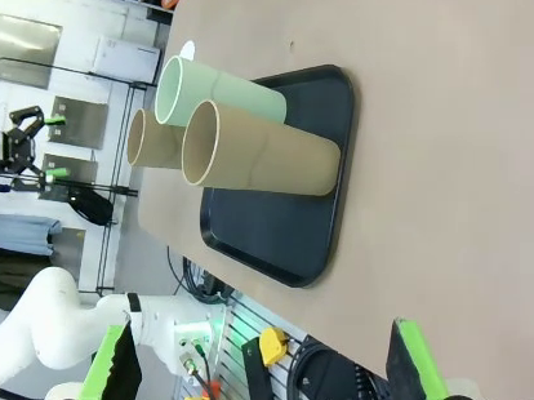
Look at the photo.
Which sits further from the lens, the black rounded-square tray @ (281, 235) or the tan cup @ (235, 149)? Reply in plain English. It's the black rounded-square tray.
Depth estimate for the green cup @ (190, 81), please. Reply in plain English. I'd say 52.7 cm.
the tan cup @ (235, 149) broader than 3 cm Yes.
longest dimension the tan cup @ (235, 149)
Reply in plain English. About 16.7 cm, I think.
